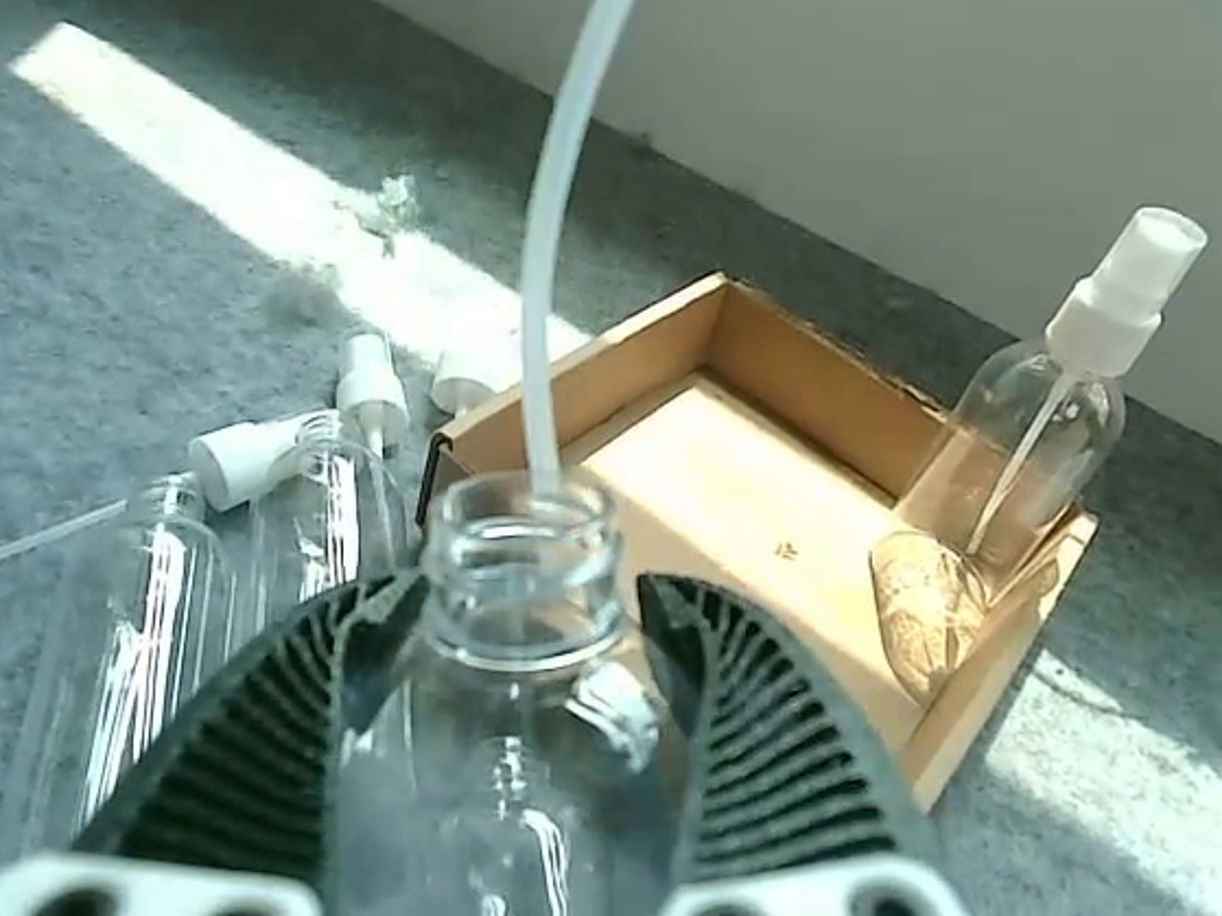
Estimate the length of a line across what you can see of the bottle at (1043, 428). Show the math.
Real span ≈ 15.0 cm
Endpoints: (896, 673), (1174, 213)
Apparent span = √((1174 - 896)² + (673 - 213)²) = 537 px
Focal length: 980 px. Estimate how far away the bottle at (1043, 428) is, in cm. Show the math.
Distance = focal length · real span / apparent span = 980 · 15.0 / 537 = 27.4 cm
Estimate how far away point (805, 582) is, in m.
0.32
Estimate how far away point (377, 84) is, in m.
0.51
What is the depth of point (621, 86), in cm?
52.2
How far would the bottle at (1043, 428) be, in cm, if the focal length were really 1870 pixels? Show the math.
Distance = focal length · real span / apparent span = 1870 · 15.0 / 537 = 52.2 cm
